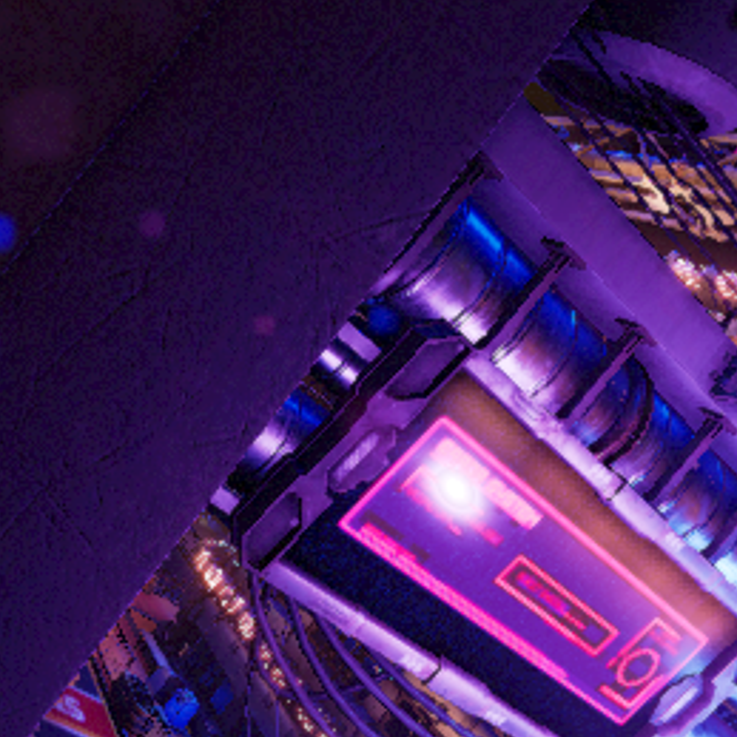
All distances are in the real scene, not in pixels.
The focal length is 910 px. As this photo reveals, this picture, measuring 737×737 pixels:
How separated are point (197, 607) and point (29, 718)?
32.0 m

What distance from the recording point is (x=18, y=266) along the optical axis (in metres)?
5.84

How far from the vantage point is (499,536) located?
10.4 meters

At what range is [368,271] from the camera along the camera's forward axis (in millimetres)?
7289

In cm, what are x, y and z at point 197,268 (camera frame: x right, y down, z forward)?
(-127, -74, 653)

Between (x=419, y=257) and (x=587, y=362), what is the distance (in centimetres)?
275

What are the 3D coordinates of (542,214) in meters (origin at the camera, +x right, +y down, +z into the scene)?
(1.68, -1.58, 9.47)

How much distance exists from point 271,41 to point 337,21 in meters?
0.54

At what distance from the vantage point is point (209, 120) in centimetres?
621

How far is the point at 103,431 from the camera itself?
21.5ft

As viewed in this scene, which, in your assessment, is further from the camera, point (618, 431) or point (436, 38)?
point (618, 431)

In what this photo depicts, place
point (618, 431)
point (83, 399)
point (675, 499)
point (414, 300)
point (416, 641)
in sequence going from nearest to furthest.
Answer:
point (83, 399)
point (414, 300)
point (416, 641)
point (618, 431)
point (675, 499)

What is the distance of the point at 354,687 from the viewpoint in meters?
13.4

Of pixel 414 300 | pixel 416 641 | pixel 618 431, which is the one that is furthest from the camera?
pixel 618 431

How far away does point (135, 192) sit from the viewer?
20.0ft

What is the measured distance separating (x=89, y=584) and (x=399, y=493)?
3631 mm

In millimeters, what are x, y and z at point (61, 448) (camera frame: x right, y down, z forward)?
(-2247, 573, 6418)

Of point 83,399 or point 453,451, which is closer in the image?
point 83,399

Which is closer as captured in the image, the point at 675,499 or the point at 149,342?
the point at 149,342

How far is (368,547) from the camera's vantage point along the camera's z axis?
9742mm

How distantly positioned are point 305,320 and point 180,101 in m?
1.98

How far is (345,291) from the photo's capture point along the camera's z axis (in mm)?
7238

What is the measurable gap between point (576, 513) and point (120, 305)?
6.23 metres
